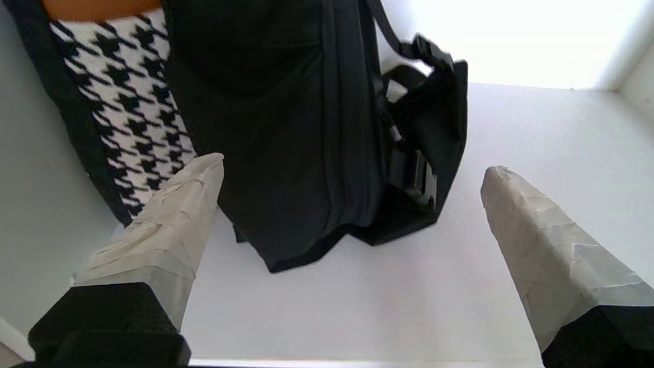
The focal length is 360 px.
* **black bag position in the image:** (285, 118)
